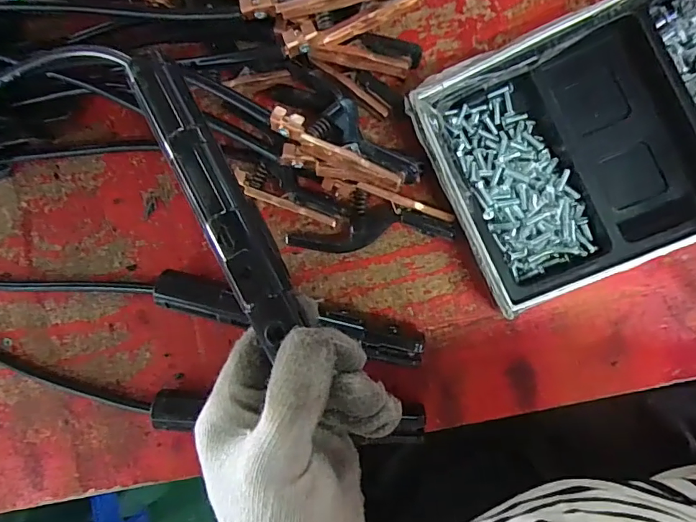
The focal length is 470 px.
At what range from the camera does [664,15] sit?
300 millimetres

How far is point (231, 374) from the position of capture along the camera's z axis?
0.826ft

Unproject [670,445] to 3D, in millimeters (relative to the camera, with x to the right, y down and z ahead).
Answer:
(246, 141, 373)

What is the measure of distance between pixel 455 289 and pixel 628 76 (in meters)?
0.175

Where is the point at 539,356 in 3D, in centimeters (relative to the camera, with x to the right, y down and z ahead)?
(13.2, 6.6, 33.3)

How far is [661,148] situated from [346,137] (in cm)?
20.4

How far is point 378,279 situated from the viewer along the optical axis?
0.345 m

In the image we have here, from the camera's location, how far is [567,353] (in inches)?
13.06

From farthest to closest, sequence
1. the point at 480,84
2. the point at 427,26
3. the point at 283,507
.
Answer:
the point at 427,26
the point at 480,84
the point at 283,507

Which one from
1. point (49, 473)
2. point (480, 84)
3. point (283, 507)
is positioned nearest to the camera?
point (283, 507)

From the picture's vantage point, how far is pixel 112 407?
1.205ft

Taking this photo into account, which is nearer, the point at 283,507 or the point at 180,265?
the point at 283,507

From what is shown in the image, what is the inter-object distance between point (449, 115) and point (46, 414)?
1.286 feet

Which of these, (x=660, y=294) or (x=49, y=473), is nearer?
(x=660, y=294)

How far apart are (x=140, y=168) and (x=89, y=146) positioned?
0.052 m

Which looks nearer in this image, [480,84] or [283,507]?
[283,507]

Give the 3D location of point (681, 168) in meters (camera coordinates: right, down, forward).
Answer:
(0.213, -0.059, 0.312)

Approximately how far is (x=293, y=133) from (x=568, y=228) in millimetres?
187

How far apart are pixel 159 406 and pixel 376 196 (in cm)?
22.0

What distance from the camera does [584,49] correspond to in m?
0.311

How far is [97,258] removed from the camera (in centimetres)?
37.3

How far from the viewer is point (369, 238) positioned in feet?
1.091

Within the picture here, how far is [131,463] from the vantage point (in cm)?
36.3
